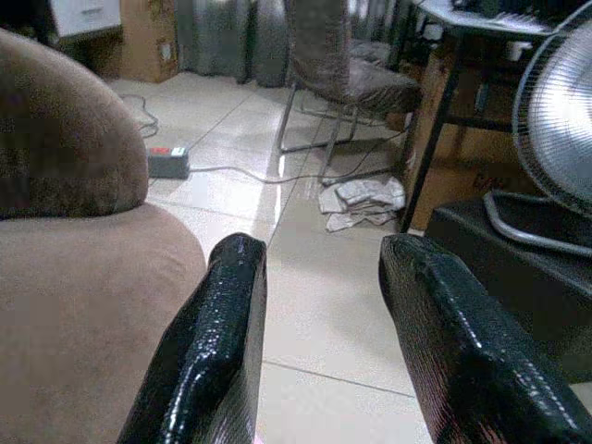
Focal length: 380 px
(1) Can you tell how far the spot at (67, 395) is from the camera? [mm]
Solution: approx. 405 mm
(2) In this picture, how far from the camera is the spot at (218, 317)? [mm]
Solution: approx. 61 mm
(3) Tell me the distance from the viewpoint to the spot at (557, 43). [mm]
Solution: approx. 767 mm
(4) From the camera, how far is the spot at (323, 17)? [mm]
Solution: approx. 1264 mm
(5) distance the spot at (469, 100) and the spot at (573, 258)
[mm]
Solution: approx. 483 mm
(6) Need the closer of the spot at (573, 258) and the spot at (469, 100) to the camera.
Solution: the spot at (573, 258)
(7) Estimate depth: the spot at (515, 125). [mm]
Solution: approx. 838 mm
